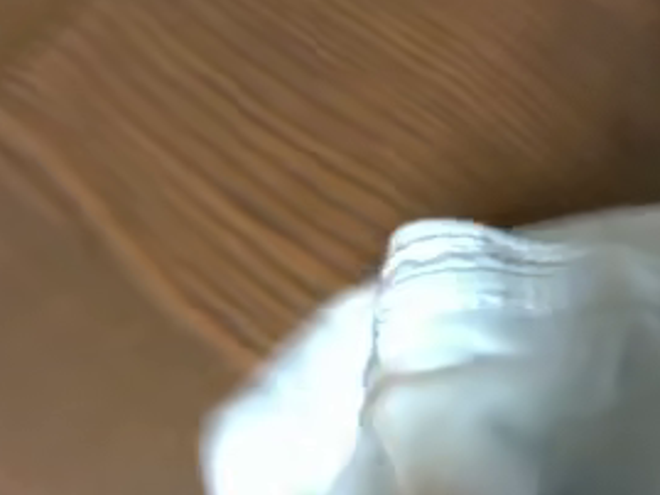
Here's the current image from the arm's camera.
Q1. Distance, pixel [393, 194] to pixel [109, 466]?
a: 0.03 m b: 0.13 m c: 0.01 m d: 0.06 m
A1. b: 0.13 m

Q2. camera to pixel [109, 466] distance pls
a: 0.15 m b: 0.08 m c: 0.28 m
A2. c: 0.28 m

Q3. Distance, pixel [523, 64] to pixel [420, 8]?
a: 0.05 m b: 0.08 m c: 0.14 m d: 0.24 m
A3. a: 0.05 m

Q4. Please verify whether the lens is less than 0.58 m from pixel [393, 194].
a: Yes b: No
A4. a: Yes

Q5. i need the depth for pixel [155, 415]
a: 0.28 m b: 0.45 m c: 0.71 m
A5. a: 0.28 m

